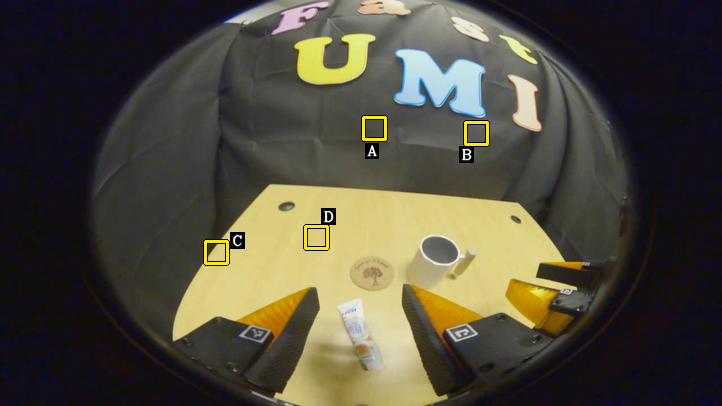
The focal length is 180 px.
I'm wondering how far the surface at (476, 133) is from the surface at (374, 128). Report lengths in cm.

42.3

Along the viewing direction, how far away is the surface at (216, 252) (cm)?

36.1

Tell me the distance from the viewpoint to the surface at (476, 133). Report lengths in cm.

55.3

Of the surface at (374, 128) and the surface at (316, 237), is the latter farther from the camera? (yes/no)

No

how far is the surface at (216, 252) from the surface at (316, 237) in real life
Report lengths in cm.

29.8

